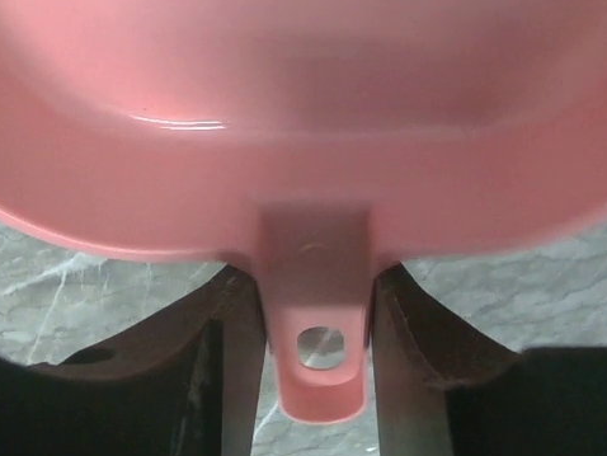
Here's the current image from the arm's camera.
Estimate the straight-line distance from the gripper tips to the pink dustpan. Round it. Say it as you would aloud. two inches
